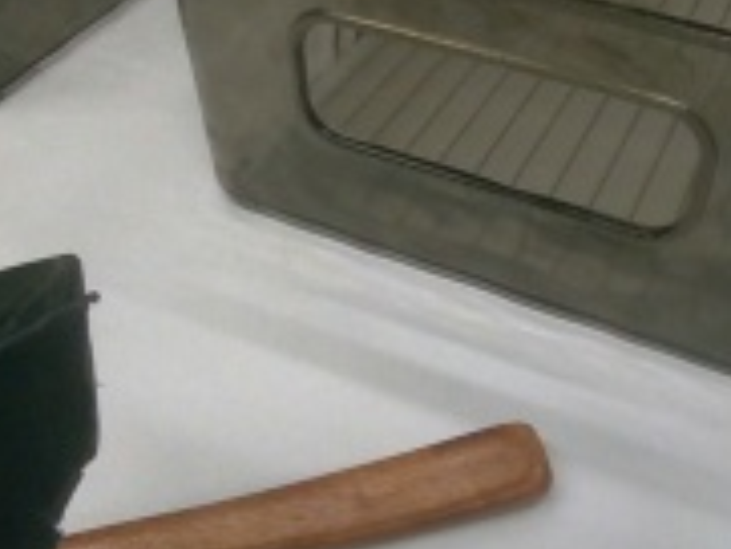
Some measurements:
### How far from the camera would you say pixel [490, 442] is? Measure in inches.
Approx. 6.5 inches.

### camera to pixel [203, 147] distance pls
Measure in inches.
Approx. 9.7 inches.

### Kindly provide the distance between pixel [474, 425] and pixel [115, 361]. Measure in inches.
Approx. 3.1 inches.

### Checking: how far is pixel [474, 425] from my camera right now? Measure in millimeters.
Approx. 176 millimeters.

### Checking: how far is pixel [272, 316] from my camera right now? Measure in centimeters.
Approx. 20.1 centimeters.

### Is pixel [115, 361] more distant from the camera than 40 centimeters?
Nope.

